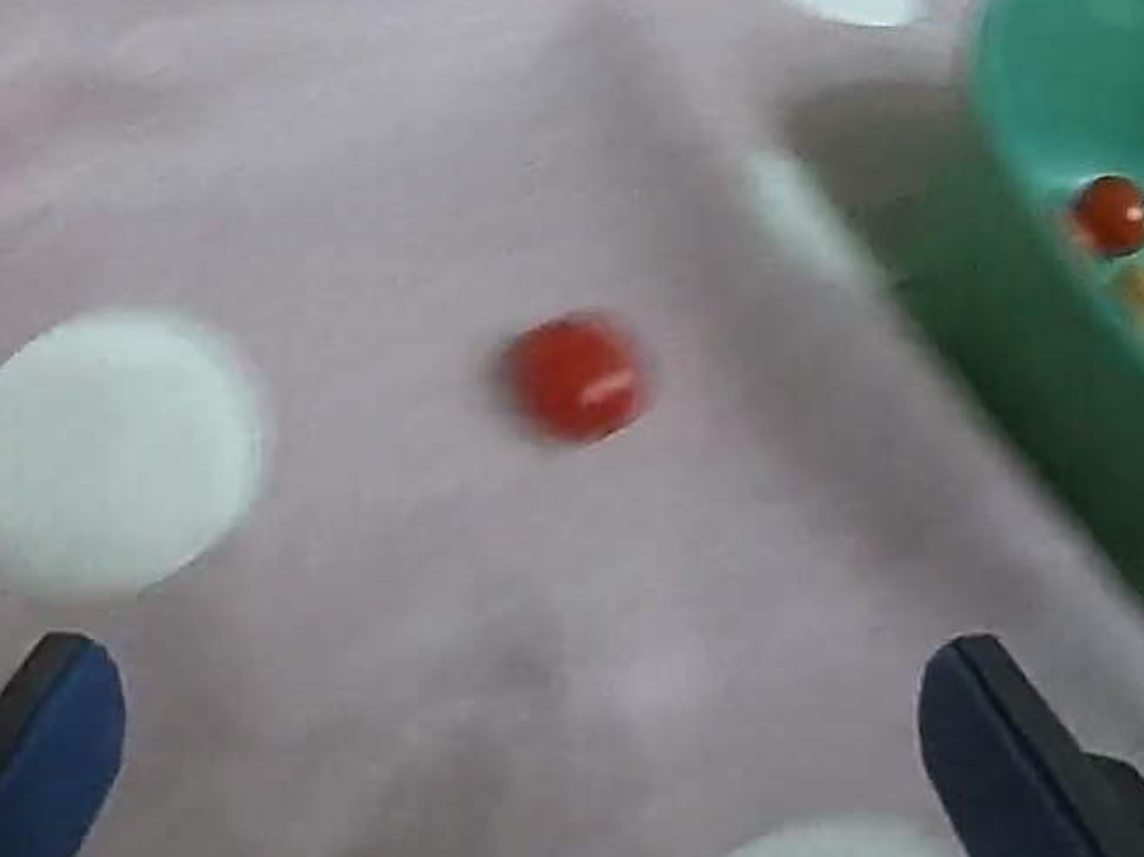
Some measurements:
[request] Estimate the tiny red fruit near (575, 367)'s real width, not how big it looks in the image. Answer in mm.
[reply] ~29mm.
[request] Please report the distance between the lens and the tiny red fruit near (575, 367). Answer in mm.
[reply] ~233mm.
